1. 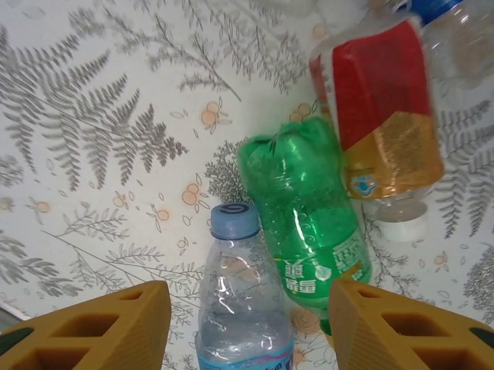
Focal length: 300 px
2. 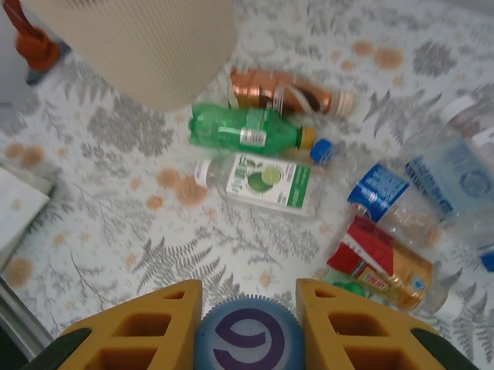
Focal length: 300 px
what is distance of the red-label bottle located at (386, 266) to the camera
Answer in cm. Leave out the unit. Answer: 29.1
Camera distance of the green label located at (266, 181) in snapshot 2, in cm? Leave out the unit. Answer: 36.2
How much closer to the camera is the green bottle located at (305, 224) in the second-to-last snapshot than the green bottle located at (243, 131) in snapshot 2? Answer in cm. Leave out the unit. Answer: 20.0
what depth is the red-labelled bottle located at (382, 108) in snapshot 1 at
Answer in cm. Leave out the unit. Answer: 15.7
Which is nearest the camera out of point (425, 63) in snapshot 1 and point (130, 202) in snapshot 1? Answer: point (425, 63) in snapshot 1
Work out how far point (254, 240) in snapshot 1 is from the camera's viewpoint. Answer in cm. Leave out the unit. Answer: 20.1
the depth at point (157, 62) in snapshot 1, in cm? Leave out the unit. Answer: 20.3
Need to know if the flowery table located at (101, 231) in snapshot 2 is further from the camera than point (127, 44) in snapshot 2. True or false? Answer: true
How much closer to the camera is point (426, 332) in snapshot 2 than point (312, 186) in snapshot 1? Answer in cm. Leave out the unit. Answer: 11.1
